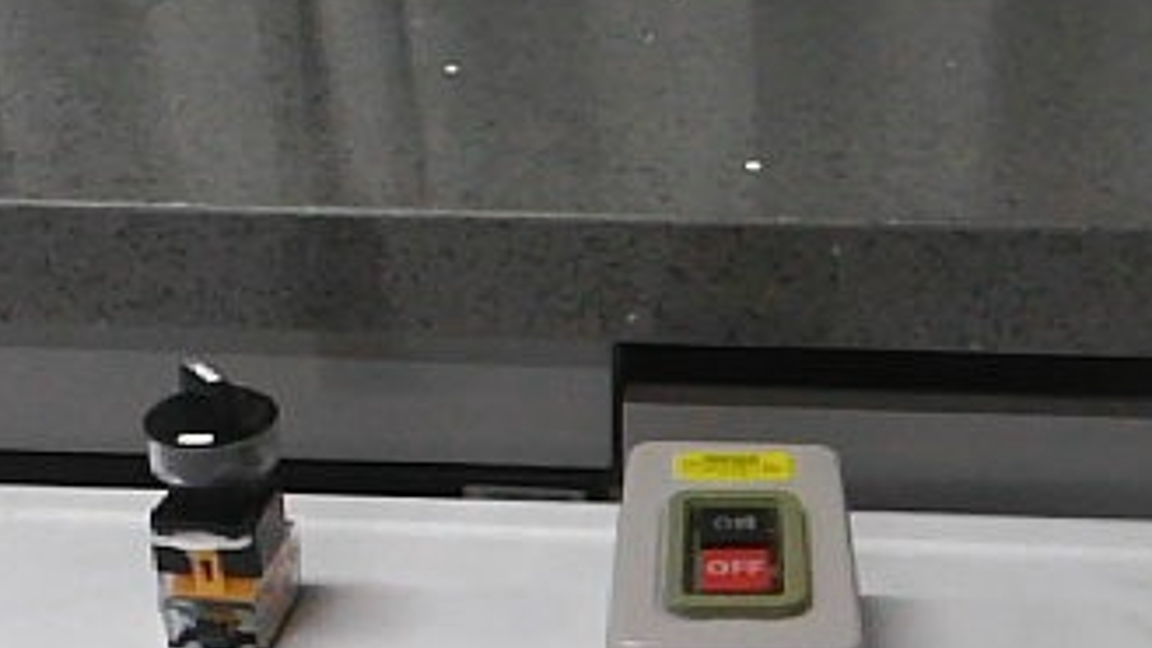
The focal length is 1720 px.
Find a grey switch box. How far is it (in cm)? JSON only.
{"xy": [737, 628], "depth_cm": 38.2}
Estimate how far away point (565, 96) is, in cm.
60.9
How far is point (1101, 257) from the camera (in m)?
0.475
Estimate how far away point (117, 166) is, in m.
0.538
